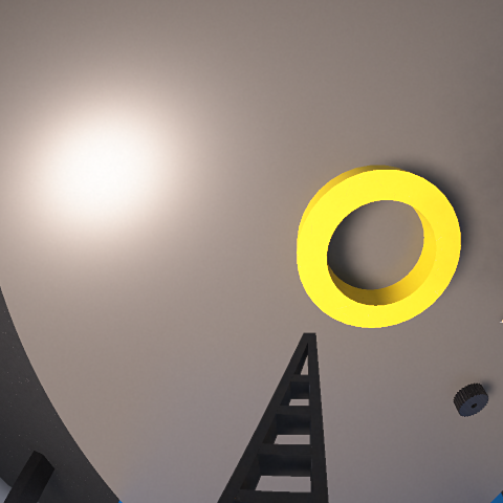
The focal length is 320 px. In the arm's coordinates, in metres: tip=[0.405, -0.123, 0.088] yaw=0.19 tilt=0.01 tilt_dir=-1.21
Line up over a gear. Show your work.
Gear: at (471, 399)
Going straight down, the gripper lands at: (365, 233)
Gap right in the image ≈ 0.130 m
Gap up in the image ≈ -0.172 m
Image right, in the arm's axes = (cos(yaw), sin(yaw)) = (cos(0.19), sin(0.19)) = (0.982, 0.189)
Image up, in the arm's axes = (-sin(yaw), cos(yaw)) = (-0.189, 0.982)
Move = gap right × image right + gap up × image up = 0.130 × (0.982, 0.189) + (-0.172) × (-0.189, 0.982) = (0.160, -0.144) m
Target = tip + move = (0.405, -0.123) + (0.160, -0.144) = (0.565, -0.267) m
Length of the move = √(0.160² + (-0.144)²) = 0.215 m
Lined up before moving (within 0.02 m)? 0.215 ≥ 0.02, so no
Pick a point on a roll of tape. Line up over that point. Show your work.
Roll of tape: at (400, 292)
Going straight down, the gripper lands at: (365, 233)
Gap right in the image ≈ 0.027 m
Gap up in the image ≈ -0.040 m
Image right, in the arm's axes = (cos(yaw), sin(yaw)) = (cos(0.19), sin(0.19)) = (0.982, 0.189)
Image up, in the arm's axes = (-sin(yaw), cos(yaw)) = (-0.189, 0.982)
Move = gap right × image right + gap up × image up = 0.027 × (0.982, 0.189) + (-0.040) × (-0.189, 0.982) = (0.034, -0.034) m
Target = tip + move = (0.405, -0.123) + (0.034, -0.034) = (0.439, -0.157) m
Length of the move = √(0.034² + (-0.034)²) = 0.048 m
Lined up before moving (within 0.02 m)? 0.048 ≥ 0.02, so no
